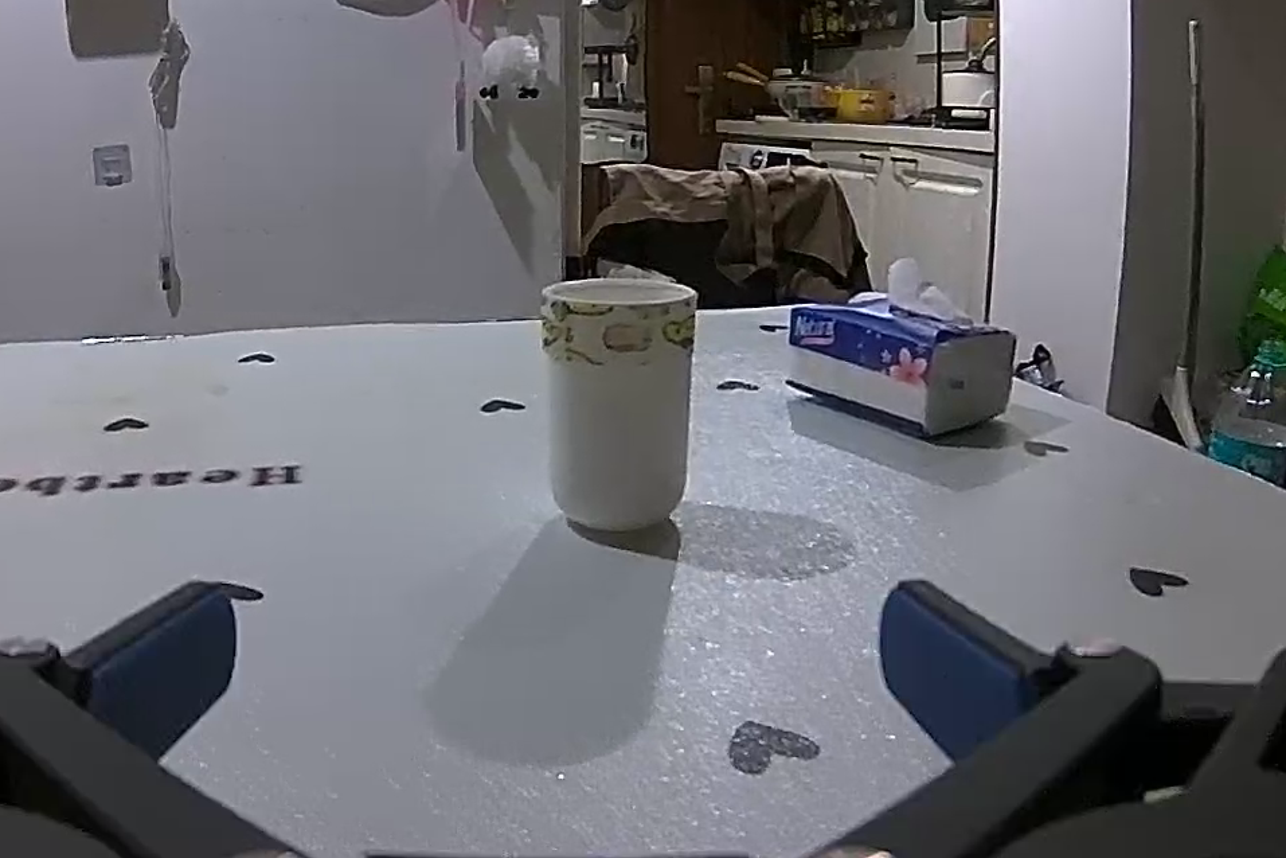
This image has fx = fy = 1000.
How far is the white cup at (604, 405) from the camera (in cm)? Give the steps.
Real size: about 5.9 cm
Endpoints: (548, 405), (688, 405)
Apparent size = 688 - 548 = 140 px
Depth = focal length * real size / apparent size = 1000 * 5.9 / 140 = 42.1 cm
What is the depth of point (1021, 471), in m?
0.486
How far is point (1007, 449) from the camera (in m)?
0.522
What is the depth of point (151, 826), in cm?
6.0
